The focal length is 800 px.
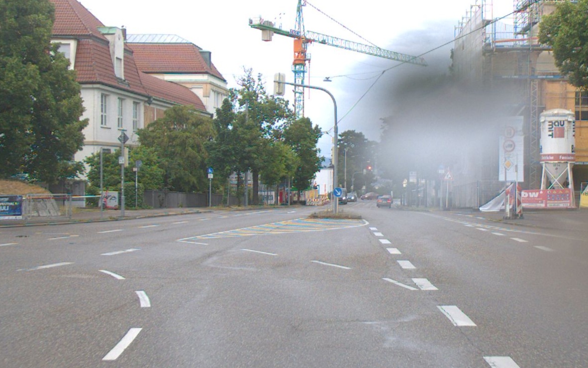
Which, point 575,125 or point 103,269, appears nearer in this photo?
point 103,269

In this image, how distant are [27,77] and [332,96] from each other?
15732 millimetres

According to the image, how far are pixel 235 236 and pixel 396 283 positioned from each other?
1029cm

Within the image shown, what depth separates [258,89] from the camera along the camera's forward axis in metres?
79.6

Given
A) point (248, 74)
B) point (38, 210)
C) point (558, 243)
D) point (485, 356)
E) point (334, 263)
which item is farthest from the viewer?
point (248, 74)

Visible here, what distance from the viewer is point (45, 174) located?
4505 cm

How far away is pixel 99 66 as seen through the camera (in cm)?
6332

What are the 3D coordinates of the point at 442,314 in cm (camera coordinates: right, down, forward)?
(170, 143, 907)

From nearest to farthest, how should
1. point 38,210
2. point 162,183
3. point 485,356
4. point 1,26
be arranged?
1. point 485,356
2. point 38,210
3. point 1,26
4. point 162,183

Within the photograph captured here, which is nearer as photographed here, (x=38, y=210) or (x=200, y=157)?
(x=38, y=210)

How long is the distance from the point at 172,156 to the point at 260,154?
25.6ft

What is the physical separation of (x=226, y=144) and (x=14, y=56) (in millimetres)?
20920

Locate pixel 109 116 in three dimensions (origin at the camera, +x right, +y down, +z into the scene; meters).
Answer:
(-14.57, -5.10, 65.18)

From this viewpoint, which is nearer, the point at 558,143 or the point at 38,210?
the point at 38,210

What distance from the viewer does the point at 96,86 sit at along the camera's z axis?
62.0m

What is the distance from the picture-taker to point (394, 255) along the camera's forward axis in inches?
660

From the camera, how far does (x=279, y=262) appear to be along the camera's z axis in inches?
591

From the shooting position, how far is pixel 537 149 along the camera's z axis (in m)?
58.7

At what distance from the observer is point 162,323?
28.9 ft

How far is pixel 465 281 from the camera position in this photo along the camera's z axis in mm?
12431

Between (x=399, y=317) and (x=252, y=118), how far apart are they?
6729 centimetres

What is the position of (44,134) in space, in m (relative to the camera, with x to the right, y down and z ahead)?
(-13.84, -2.66, 46.11)

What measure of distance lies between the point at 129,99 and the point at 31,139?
26813 millimetres
